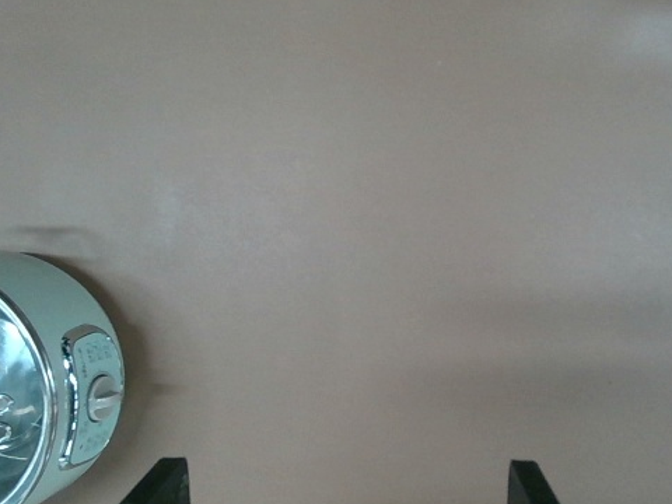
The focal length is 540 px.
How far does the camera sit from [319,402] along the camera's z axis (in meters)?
0.556

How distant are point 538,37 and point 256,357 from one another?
43.7 centimetres

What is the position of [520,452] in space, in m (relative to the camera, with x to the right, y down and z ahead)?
(0.192, 0.209, 0.539)

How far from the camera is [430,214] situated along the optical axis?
1.815ft

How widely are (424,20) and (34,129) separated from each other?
1.354 feet

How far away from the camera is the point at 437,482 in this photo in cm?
54.4

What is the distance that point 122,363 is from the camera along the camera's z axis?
1.754 ft

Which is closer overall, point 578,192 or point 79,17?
point 578,192

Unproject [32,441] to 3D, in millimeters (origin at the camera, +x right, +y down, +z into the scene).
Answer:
(-278, 175, 510)

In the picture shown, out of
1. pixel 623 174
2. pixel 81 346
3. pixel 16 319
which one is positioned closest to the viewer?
pixel 16 319

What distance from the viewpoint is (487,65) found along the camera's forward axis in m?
0.553

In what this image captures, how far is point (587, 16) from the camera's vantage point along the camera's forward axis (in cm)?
54.8

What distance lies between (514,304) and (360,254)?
0.548 ft

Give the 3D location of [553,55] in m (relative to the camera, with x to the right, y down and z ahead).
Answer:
(0.223, -0.201, 0.549)

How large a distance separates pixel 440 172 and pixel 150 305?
327 mm

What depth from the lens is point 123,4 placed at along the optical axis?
581 millimetres

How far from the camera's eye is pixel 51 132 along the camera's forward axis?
0.583 metres

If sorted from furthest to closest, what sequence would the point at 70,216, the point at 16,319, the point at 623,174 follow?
the point at 70,216 > the point at 623,174 > the point at 16,319

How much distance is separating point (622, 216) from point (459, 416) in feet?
0.876

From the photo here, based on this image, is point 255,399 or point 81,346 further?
point 255,399

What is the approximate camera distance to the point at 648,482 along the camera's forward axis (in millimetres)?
528

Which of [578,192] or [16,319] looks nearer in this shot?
[16,319]

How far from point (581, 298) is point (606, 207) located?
0.320ft
